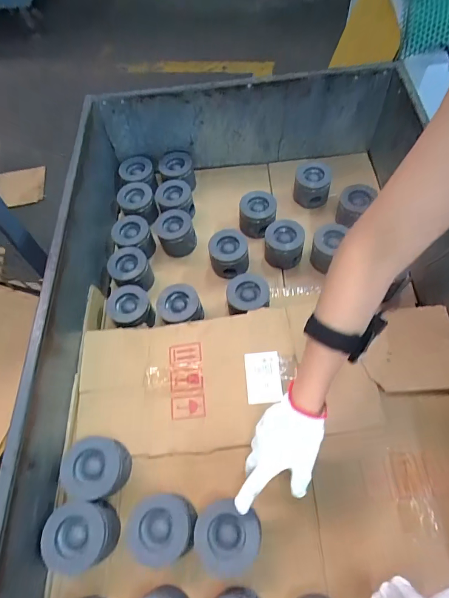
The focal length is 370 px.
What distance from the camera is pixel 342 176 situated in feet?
3.724

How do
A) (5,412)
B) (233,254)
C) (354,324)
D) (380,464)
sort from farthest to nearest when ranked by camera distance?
(5,412) → (233,254) → (380,464) → (354,324)

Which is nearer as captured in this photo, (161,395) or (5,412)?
(161,395)

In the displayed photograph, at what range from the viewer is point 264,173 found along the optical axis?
3.581 feet

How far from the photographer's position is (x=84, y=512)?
53.8 cm

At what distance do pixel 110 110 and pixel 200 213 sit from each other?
1.157ft

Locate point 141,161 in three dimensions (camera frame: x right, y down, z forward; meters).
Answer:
(-0.226, -0.374, 1.005)

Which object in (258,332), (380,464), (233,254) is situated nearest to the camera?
(380,464)

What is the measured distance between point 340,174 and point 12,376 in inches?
51.07

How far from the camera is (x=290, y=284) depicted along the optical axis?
867mm

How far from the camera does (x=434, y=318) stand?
686 millimetres

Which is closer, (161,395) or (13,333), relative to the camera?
(161,395)

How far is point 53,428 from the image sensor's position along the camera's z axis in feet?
1.965

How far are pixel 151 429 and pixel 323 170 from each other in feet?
2.446

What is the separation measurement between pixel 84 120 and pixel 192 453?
732 mm

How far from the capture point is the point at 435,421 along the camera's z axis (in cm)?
64.8

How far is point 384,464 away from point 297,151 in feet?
2.662

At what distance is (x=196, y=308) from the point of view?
2.630 ft

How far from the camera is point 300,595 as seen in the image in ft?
1.717

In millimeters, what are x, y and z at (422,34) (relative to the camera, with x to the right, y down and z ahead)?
(477, -637, 893)

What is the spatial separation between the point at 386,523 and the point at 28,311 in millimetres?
1218

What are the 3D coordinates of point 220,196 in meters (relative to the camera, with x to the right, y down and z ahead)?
(-0.012, -0.302, 1.092)

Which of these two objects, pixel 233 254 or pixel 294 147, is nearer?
pixel 233 254
